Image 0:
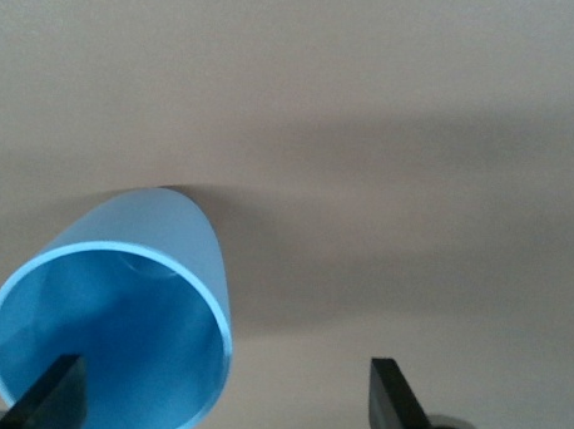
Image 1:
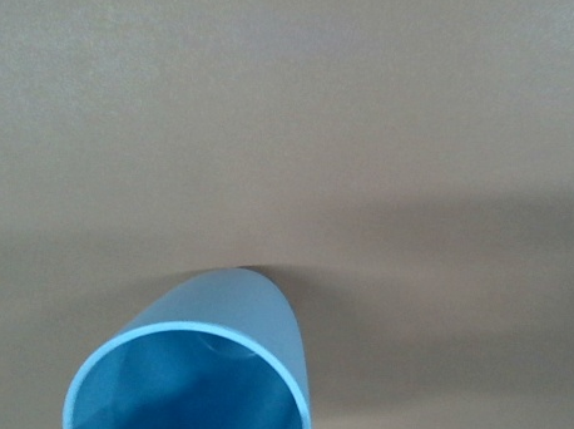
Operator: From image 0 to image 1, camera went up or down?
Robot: up
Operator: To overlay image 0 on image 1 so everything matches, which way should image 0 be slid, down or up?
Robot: down
